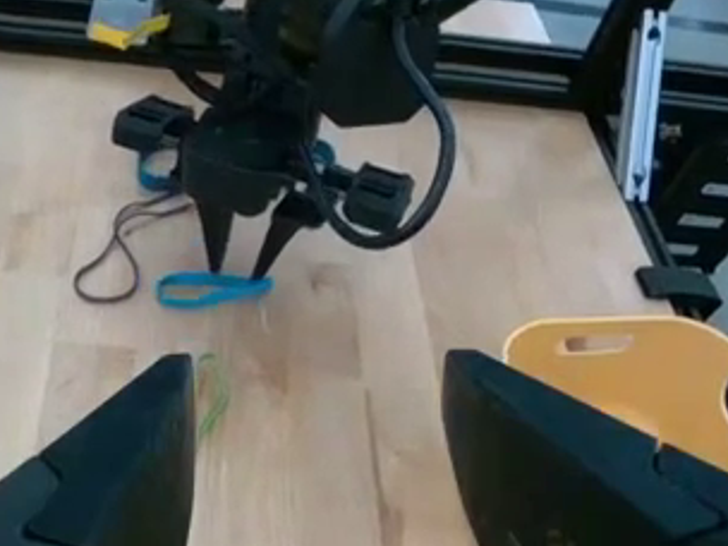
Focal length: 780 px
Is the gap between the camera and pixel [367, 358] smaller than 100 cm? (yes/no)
yes
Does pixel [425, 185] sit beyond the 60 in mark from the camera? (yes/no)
no
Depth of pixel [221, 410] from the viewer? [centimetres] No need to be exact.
approx. 44 cm
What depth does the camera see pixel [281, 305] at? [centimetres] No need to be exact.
approx. 50 cm
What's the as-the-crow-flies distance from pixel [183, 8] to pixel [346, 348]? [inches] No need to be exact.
approx. 12 in
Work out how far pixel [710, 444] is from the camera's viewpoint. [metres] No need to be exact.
approx. 0.47 m
